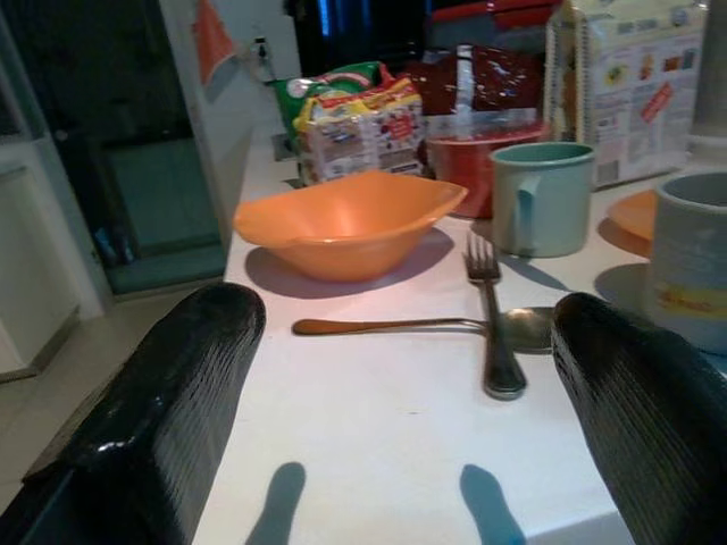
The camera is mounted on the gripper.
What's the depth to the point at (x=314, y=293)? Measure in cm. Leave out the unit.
36.6
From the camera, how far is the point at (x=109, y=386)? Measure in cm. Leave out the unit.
6.3
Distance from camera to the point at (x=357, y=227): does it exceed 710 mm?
no
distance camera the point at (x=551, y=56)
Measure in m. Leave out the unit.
0.498
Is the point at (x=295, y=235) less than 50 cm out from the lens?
yes
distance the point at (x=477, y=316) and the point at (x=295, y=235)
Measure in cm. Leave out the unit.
19.2
